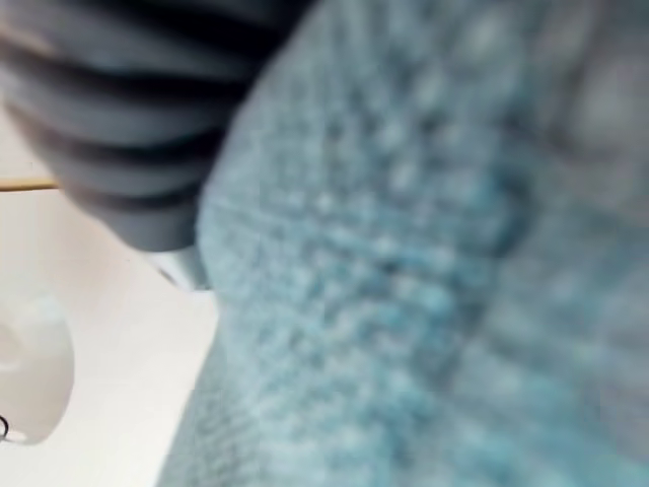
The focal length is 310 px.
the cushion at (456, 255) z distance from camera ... 35 millimetres
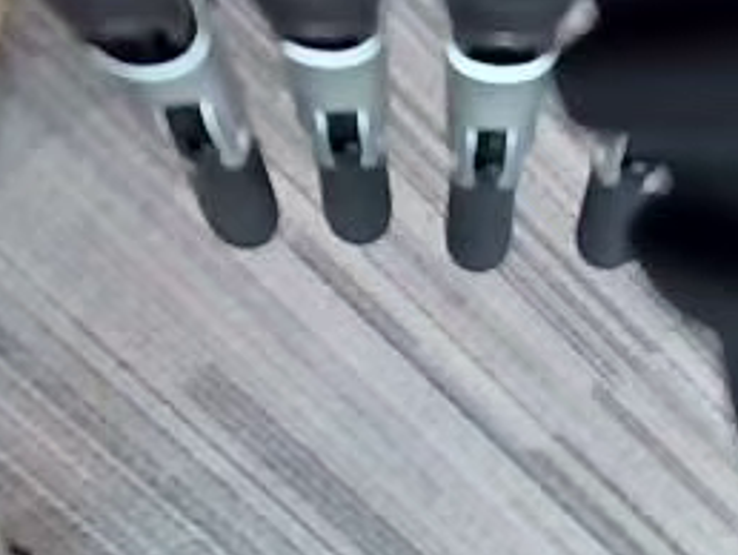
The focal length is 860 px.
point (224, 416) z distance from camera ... 610 millimetres
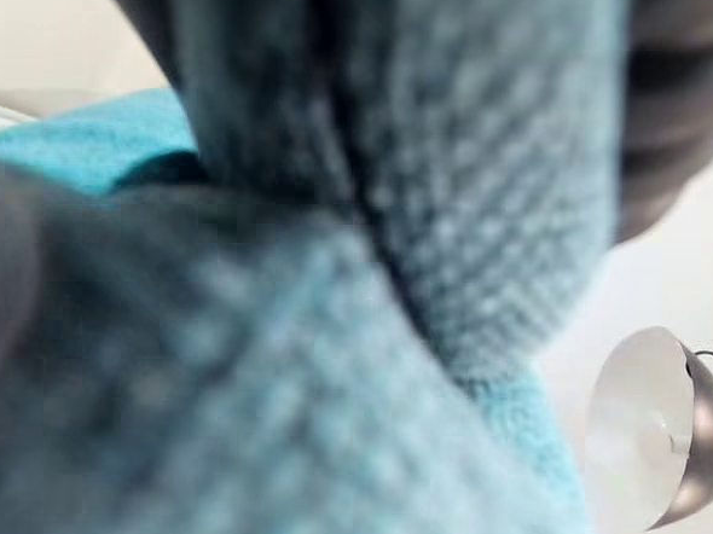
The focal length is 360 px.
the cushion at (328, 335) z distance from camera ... 58 millimetres
